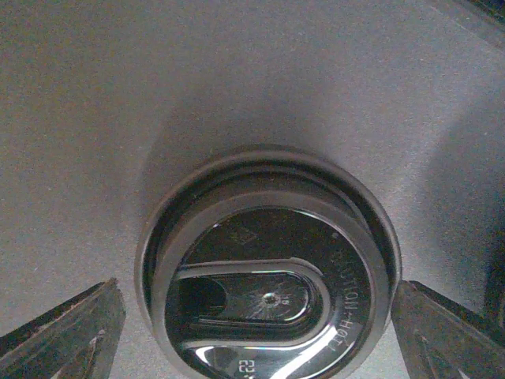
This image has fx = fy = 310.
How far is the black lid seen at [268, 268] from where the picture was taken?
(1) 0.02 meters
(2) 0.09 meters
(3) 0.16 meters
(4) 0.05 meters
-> (2) 0.09 meters
